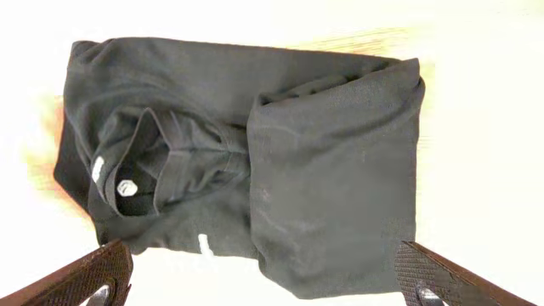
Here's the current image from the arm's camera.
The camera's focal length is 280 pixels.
The physical width of the garment at pixel <165, 96> comes out to 20.7 cm.
The distance from the small white label at pixel <127, 188> to the garment at pixel <165, 96> is 10.1 cm.
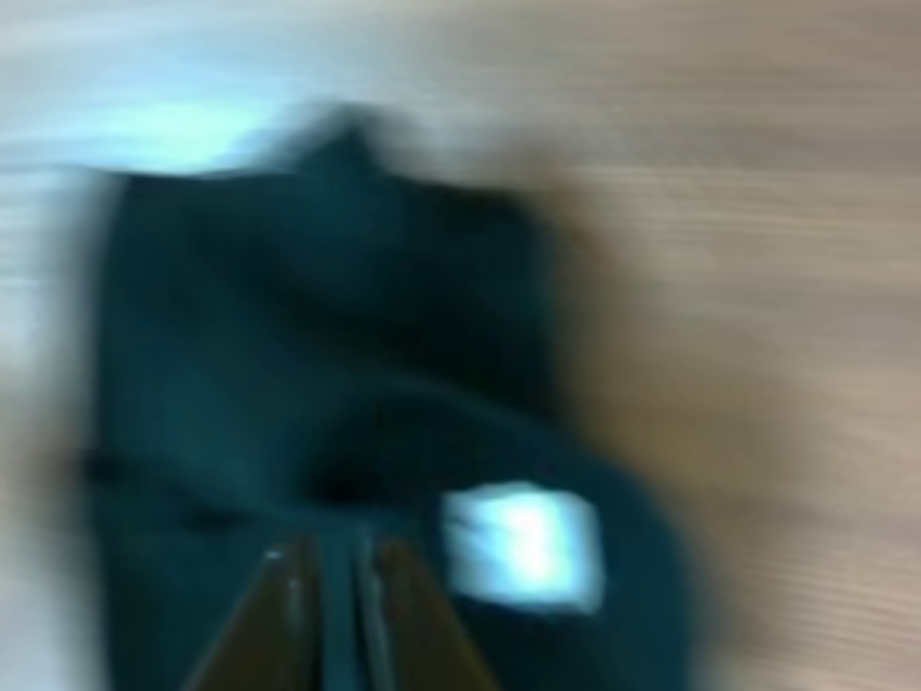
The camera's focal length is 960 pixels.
The physical width of the small white label comes out to 4.1 cm.
The distance from the small white label at pixel <521, 530> to the garment at pixel <323, 358> is 7.3 cm.
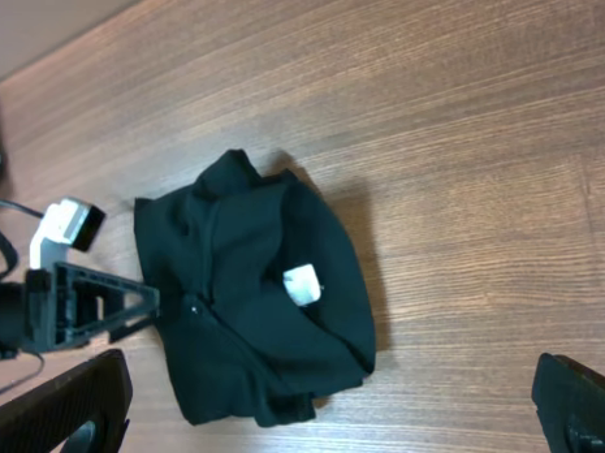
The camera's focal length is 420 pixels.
The distance from the garment at pixel <264, 353> to the small white label at pixel <302, 285> is 6.2 cm.
